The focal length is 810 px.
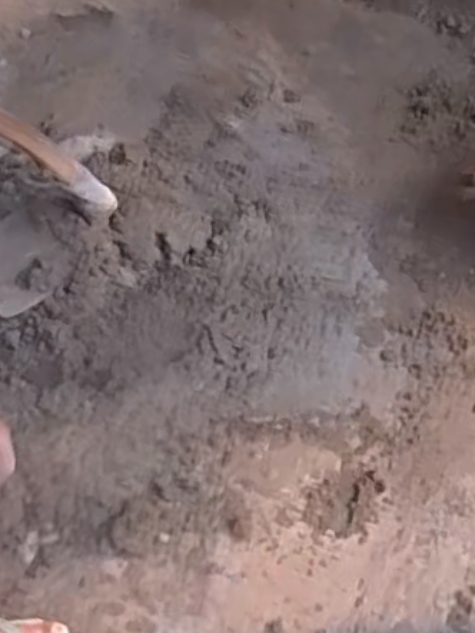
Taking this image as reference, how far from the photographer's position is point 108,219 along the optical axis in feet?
4.294

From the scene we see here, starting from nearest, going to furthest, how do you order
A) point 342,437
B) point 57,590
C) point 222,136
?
point 57,590 < point 342,437 < point 222,136

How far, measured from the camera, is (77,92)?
1.537 m

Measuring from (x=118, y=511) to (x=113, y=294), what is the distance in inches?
13.00

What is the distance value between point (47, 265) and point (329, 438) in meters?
0.515

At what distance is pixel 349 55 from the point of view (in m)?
1.594

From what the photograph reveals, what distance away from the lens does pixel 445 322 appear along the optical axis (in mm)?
1347

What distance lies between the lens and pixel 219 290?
1291 mm

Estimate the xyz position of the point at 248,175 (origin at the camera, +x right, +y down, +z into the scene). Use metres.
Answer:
(0.019, -0.255, 1.432)

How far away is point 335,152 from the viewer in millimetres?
1501

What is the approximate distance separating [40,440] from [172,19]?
95.4 centimetres

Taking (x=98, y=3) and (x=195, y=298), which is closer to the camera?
(x=195, y=298)

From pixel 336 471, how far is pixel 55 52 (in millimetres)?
970

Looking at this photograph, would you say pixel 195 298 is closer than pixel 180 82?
Yes

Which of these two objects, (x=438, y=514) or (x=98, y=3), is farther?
(x=98, y=3)

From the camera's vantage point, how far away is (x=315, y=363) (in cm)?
130.4

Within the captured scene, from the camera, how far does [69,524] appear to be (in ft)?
3.796

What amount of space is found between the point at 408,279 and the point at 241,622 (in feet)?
1.995

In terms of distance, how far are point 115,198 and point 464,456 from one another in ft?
2.218

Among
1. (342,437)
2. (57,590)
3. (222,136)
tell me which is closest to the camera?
(57,590)

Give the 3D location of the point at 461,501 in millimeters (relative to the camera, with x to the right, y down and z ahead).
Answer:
(326, 265, 1215)

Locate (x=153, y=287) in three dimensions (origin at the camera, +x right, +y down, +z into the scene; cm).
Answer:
(-13.4, -5.0, 129.7)

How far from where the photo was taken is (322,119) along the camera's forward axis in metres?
1.527
